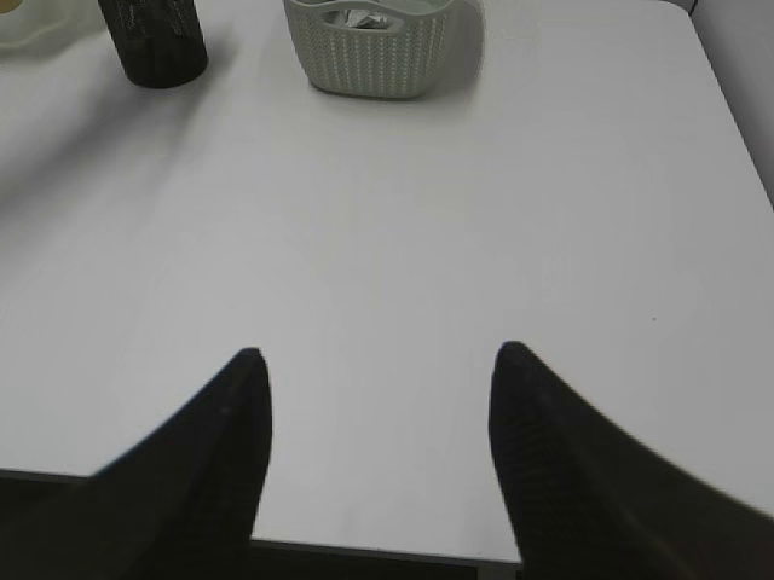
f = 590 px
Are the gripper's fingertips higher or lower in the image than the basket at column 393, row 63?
lower
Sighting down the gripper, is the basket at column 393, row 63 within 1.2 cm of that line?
no
